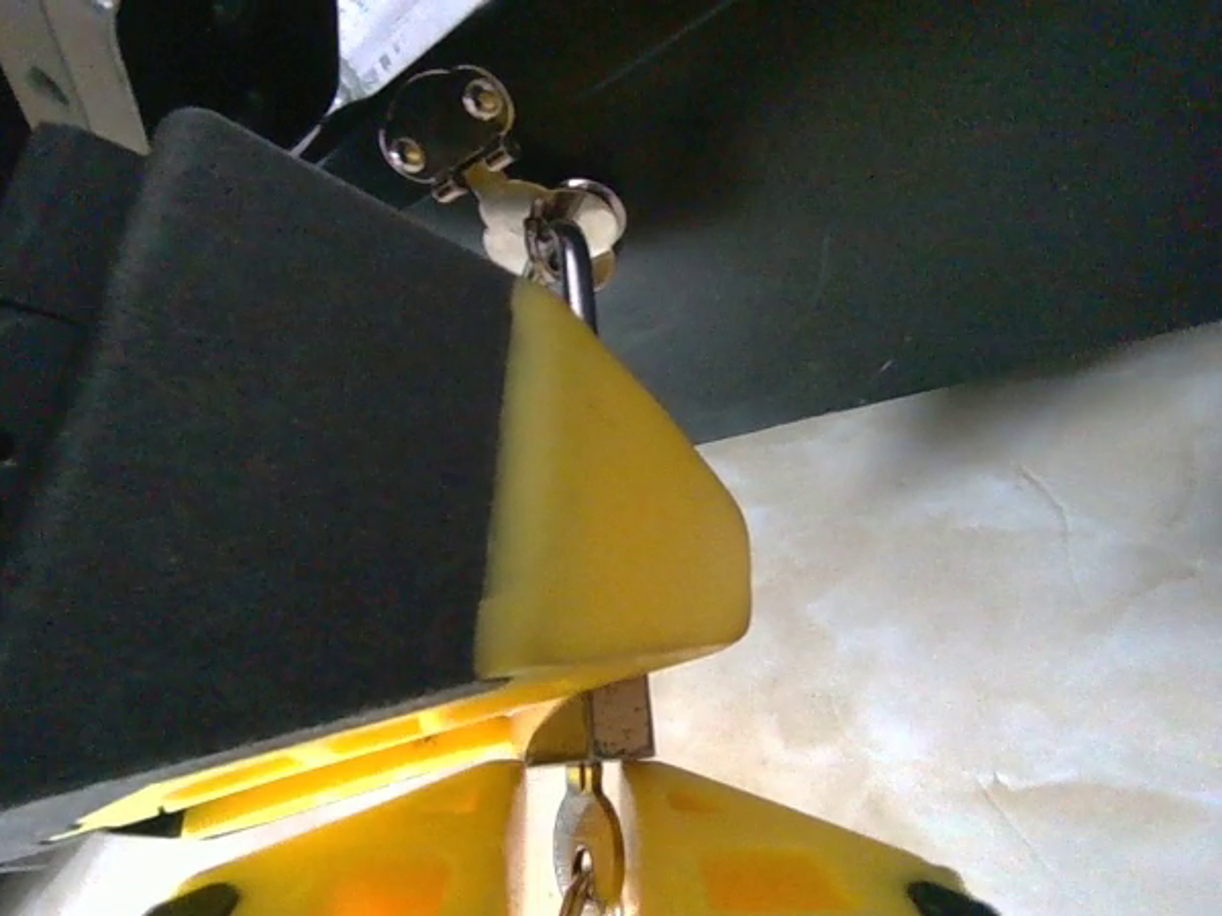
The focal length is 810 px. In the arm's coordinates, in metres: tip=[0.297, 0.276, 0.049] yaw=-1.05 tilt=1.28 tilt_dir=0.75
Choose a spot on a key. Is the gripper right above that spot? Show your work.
Key: pixel (588, 841)
Going straight down, the gripper lands at: (574, 801)
Gap right in the image ≈ -0.007 m
Gap up in the image ≈ 0.000 m
Image right, in the arm's axes = (cos(yaw), sin(yaw)) = (cos(-1.05), sin(-1.05)) = (0.498, -0.867)
Image up, in the arm's axes = (-sin(yaw), cos(yaw)) = (0.867, 0.498)
Move = gap right × image right + gap up × image up = -0.007 × (0.498, -0.867) + 0.000 × (0.867, 0.498) = (-0.003, 0.006) m
New position = tip + move = (0.297, 0.276) + (-0.003, 0.006) = (0.294, 0.282) m
Distance to move = √((-0.003)² + 0.006²) = 0.007 m
Lined up (within 0.02 m)? 0.007 < 0.02, so yes
